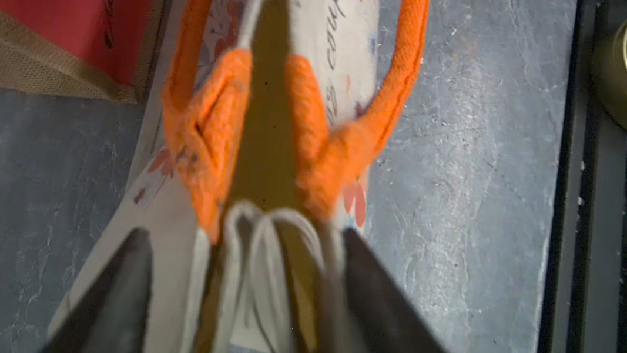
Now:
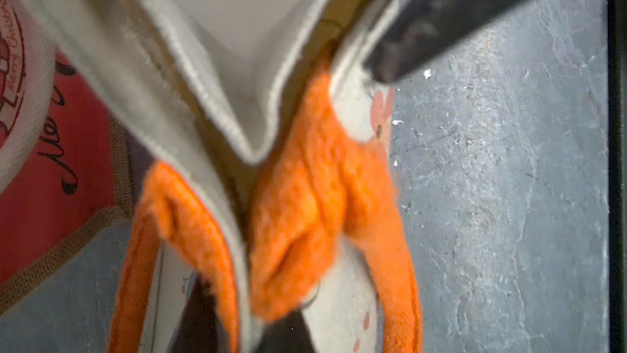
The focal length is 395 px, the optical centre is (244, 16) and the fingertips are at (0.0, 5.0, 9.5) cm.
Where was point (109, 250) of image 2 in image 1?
[108, 127]
